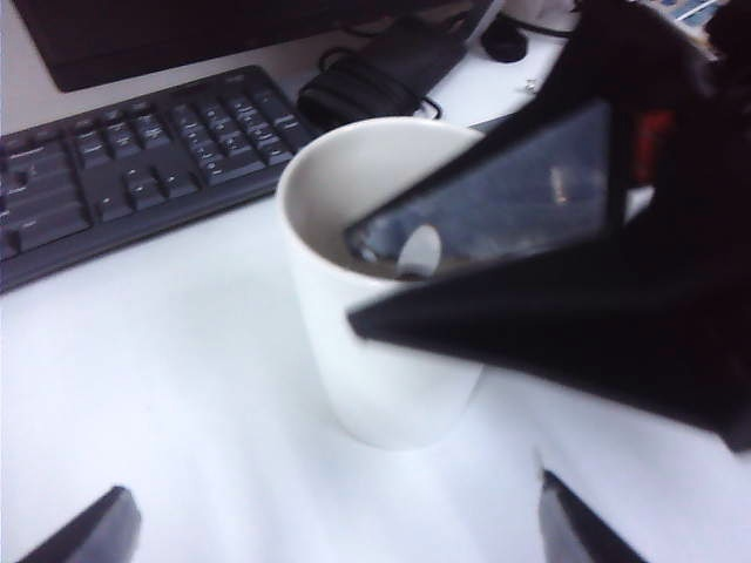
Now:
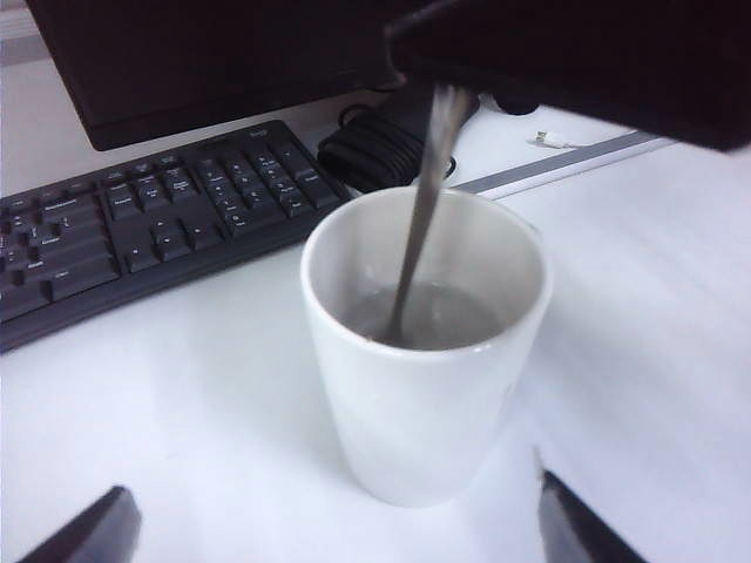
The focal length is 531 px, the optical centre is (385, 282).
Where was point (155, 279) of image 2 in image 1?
[128, 229]
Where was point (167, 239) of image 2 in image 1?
[139, 188]
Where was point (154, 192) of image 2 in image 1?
[125, 140]
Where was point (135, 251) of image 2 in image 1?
[106, 200]
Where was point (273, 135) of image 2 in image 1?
[251, 80]
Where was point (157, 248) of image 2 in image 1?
[130, 196]
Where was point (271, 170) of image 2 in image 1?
[249, 117]
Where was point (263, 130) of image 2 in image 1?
[240, 75]
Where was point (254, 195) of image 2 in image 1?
[230, 142]
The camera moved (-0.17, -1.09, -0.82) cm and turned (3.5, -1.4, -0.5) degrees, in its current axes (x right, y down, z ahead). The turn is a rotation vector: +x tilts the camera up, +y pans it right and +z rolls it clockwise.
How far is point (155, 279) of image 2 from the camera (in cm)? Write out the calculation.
In image 1: (128, 229)
Lens distortion: small
Without the rotation = (128, 229) rotated by (-3.5, 1.4, 0.5) degrees = (145, 260)
Disparity in y = 260 - 279 = -19 px
Pixels from centre = 260 - 282 = -22 px
Depth = (focal length * move down - pixels from centre * move ahead) / disparity = (531 * (-1.09) - (-22) * (-0.82)) / (-19) = (-578.79 - 18.04) / (-19) = -596.83 / (-19) = 31.4 cm
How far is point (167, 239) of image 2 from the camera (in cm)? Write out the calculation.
In image 1: (139, 188)
Lens distortion: small
Without the rotation = (139, 188) rotated by (-3.5, 1.4, 0.5) degrees = (157, 220)
Disparity in y = 220 - 239 = -19 px
Pixels from centre = 220 - 282 = -62 px
Depth = (focal length * move down - pixels from centre * move ahead) / disparity = (531 * (-1.09) - (-62) * (-0.82)) / (-19) = (-578.79 - 50.84) / (-19) = -629.63 / (-19) = 33.1 cm
